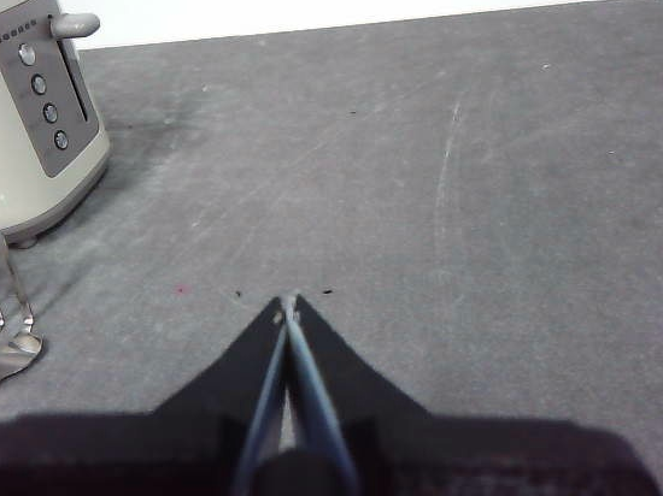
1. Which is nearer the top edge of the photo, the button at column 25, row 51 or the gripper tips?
the button at column 25, row 51
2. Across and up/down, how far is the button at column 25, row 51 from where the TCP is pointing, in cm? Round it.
left 17; up 4
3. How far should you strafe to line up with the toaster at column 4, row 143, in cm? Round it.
left 18
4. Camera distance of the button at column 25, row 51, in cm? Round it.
35
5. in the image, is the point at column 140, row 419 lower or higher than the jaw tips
lower
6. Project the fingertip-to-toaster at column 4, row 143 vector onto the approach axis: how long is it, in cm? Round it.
23
